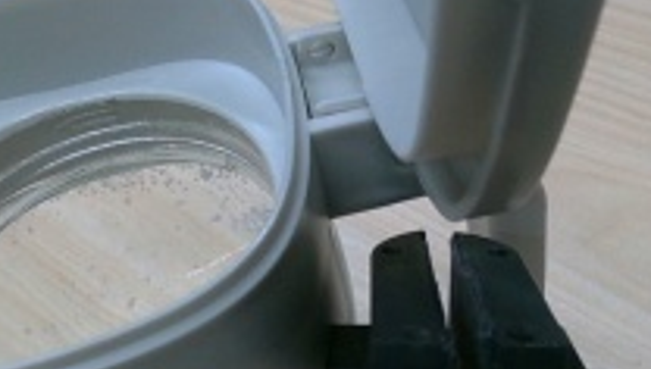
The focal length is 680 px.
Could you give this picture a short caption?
Open grey container beside a black gripper

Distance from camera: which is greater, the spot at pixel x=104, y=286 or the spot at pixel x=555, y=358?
It's the spot at pixel x=104, y=286.

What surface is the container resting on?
It seems to be on a pale surface with a wood-grain look.

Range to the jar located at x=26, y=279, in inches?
Its depth is about 8 inches.

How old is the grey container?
Can't tell from the photo.

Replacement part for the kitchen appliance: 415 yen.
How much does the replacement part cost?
415 yen

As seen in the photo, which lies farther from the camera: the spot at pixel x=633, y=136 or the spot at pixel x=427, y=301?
My answer is the spot at pixel x=633, y=136.

